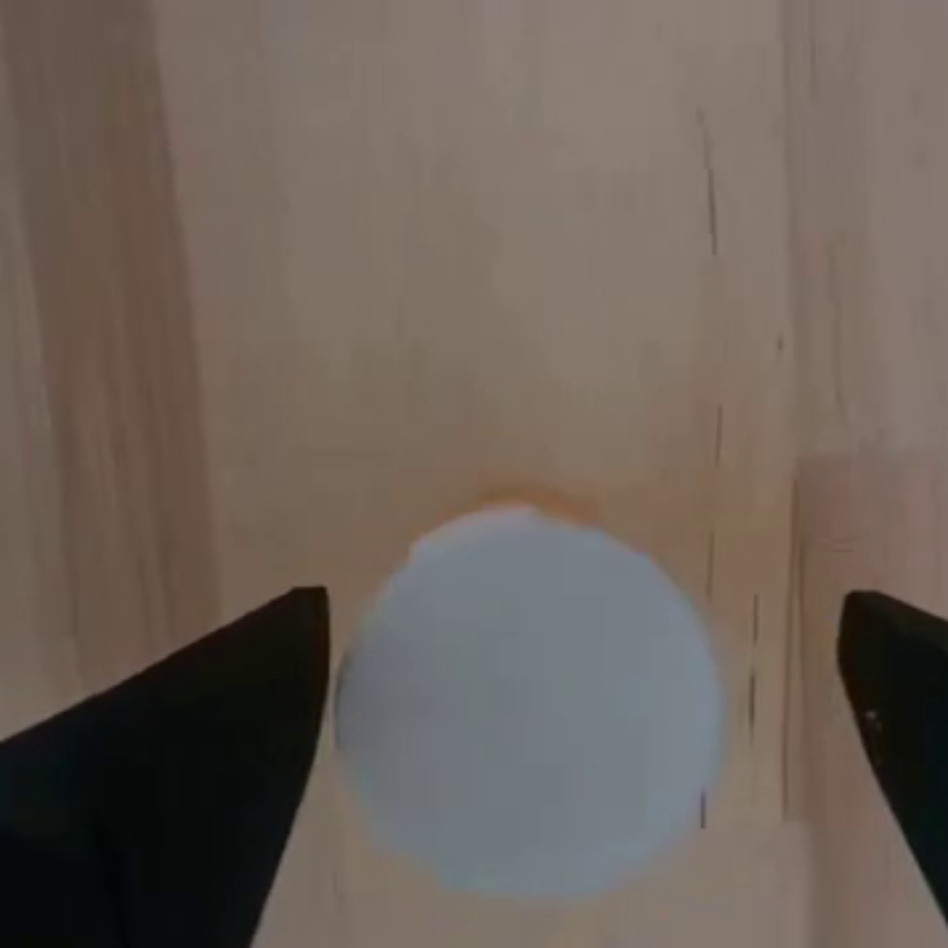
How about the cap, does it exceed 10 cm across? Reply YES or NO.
NO

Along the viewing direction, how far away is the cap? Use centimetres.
9.4 cm

